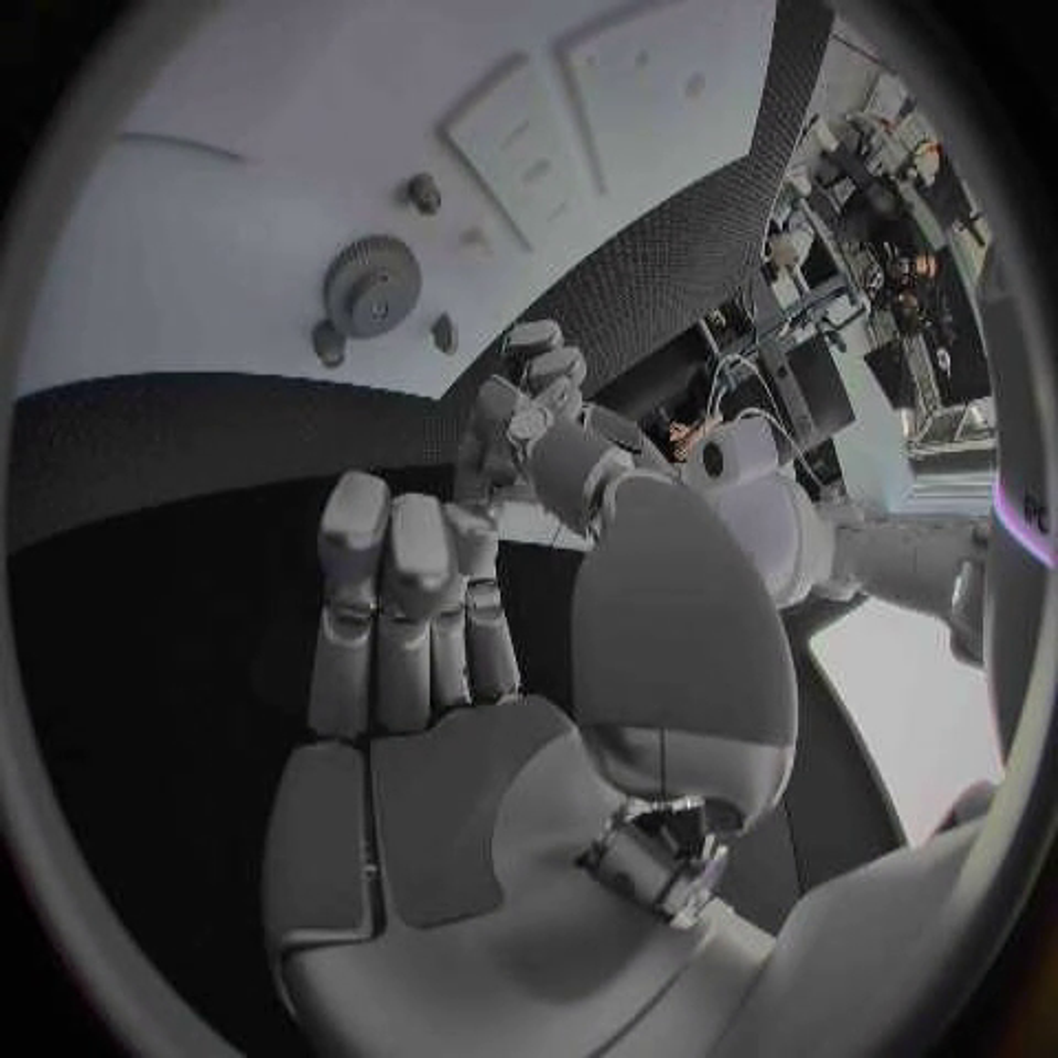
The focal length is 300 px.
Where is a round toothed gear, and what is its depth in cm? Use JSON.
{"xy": [375, 281], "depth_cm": 13.4}
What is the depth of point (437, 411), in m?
0.353
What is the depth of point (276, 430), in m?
0.202
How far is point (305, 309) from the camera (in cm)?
13.3
